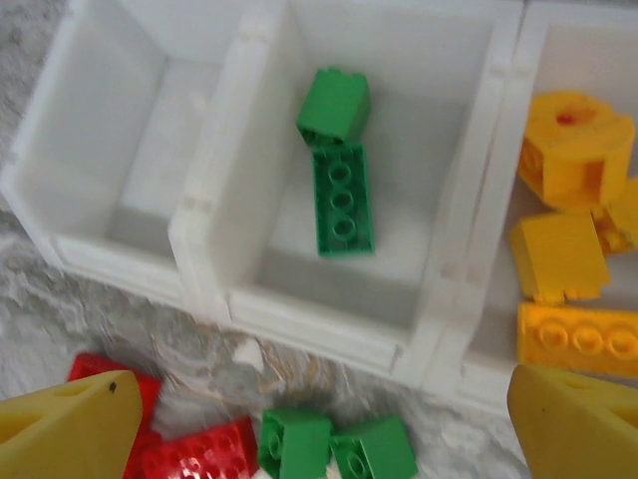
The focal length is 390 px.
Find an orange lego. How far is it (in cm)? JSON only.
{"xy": [576, 142], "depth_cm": 17.5}
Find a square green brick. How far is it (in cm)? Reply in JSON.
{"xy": [373, 449], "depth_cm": 19.6}
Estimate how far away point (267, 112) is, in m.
0.204
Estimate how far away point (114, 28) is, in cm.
24.0
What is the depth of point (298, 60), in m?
0.221
